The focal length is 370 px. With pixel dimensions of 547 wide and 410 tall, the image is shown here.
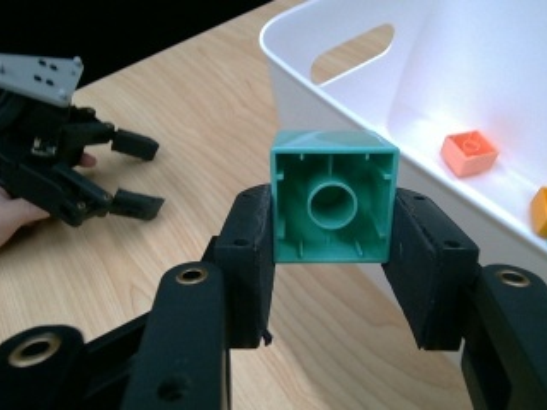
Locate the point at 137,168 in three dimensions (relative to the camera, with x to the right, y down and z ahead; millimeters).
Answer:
(-136, -37, 385)

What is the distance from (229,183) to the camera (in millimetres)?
351

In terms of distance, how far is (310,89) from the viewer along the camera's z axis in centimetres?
17.4

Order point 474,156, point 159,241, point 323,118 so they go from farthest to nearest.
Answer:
point 159,241
point 474,156
point 323,118

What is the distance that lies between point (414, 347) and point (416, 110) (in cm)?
21.6

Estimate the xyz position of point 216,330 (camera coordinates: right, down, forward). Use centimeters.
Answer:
(-0.9, 1.9, 5.7)

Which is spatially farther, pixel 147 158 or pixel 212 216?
pixel 147 158

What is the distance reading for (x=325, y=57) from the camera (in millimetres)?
462

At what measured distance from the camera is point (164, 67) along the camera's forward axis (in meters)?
0.504

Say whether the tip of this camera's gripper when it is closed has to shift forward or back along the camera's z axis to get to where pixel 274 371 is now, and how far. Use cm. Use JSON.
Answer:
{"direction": "forward", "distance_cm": 12.7}

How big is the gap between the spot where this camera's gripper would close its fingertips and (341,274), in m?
0.171

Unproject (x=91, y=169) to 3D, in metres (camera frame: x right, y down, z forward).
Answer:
(-0.185, -0.036, 0.392)

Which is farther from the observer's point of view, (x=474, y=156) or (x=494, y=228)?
(x=474, y=156)

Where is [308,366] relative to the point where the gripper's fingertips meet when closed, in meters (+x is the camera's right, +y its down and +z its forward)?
(0.006, 0.097, 0.125)

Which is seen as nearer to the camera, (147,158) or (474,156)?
(474,156)

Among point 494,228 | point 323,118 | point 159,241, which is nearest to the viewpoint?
point 494,228

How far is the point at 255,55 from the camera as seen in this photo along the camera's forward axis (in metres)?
0.491

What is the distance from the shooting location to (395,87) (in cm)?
32.2

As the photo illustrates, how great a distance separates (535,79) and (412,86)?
0.321 feet

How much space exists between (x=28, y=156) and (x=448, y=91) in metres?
0.337

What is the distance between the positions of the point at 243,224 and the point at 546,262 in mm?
95

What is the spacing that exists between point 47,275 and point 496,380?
341mm

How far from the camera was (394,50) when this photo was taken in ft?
0.965

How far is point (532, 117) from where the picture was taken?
0.265 m

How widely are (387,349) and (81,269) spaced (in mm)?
248

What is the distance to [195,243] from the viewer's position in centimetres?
31.4

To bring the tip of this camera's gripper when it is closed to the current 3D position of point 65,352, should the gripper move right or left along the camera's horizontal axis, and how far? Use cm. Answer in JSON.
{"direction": "left", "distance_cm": 4.8}
